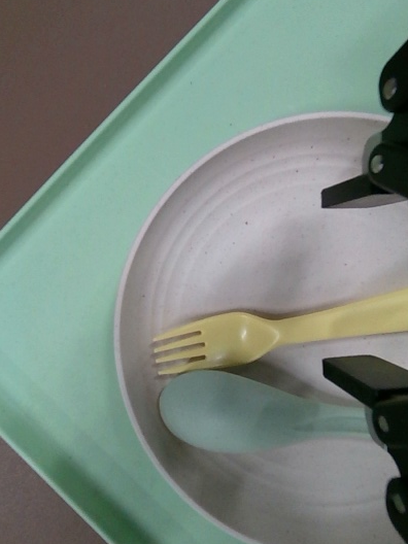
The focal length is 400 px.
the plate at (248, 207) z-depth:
200 mm
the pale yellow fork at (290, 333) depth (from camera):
191 mm
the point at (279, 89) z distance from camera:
204 mm
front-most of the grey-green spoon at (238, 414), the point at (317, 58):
the grey-green spoon at (238, 414)
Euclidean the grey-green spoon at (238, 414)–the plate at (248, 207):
98 mm
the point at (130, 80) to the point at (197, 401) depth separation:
27 mm
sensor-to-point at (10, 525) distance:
211 mm
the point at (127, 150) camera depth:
205 mm
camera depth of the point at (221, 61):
204 mm
